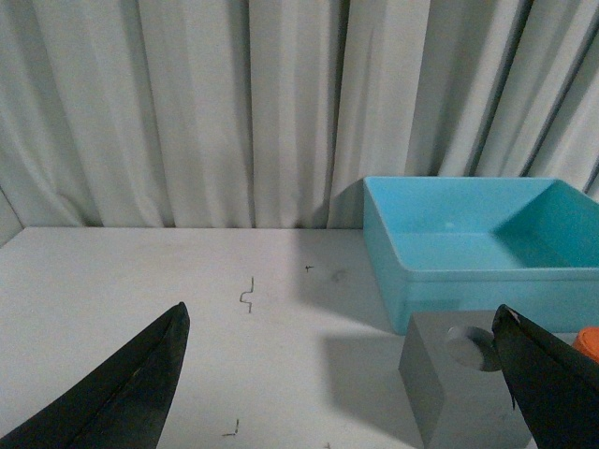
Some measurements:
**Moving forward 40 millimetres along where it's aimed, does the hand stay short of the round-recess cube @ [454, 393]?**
yes

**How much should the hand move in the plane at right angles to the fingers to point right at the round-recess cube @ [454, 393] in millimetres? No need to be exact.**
109 millimetres right, then 179 millimetres down

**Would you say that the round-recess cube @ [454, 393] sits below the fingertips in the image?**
yes

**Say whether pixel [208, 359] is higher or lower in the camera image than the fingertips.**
lower

